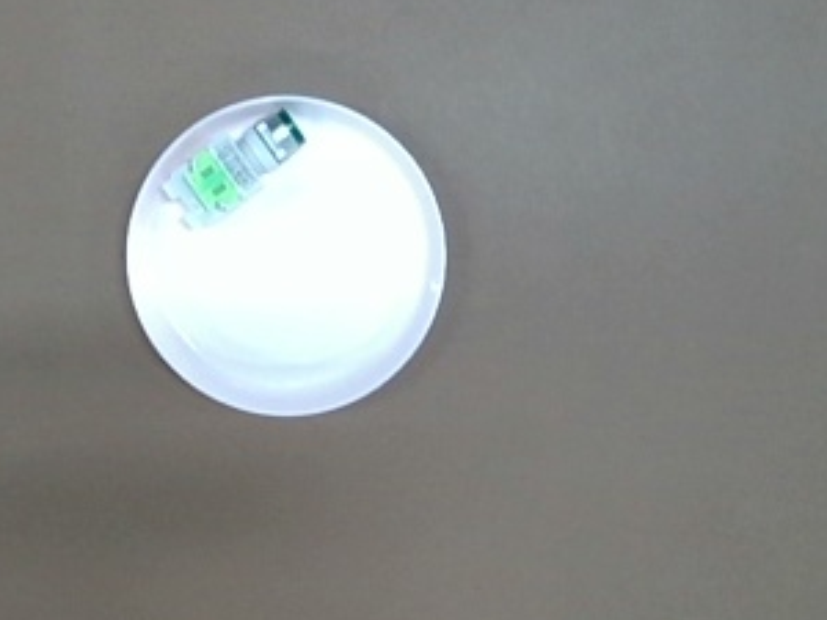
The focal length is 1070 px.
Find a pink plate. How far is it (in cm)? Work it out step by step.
Location: (323, 290)
Opposite edges: (285, 95), (285, 417)
Size in pixels = 417 - 95 = 322 px
True size ~ 18.5 cm
Distance = focal length * true size / size in pixels = 1070 * 18.5 / 322 = 61.5 cm
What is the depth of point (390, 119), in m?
0.618
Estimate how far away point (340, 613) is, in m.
0.656
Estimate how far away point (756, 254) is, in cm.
62.0
